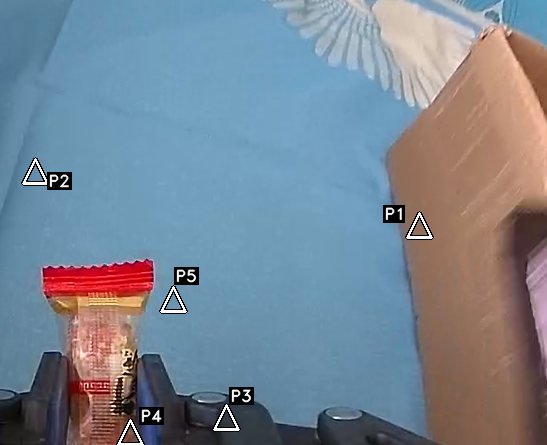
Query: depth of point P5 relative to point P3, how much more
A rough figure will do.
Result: Point P5 is farther by 8 inches.
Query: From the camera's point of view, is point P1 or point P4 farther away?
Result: Looks like point P1.
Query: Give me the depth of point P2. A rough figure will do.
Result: I'd say 12 inches.
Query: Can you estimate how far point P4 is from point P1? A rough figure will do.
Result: Estimated: 11 inches.
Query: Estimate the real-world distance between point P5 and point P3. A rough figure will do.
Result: Looks like 8 inches.
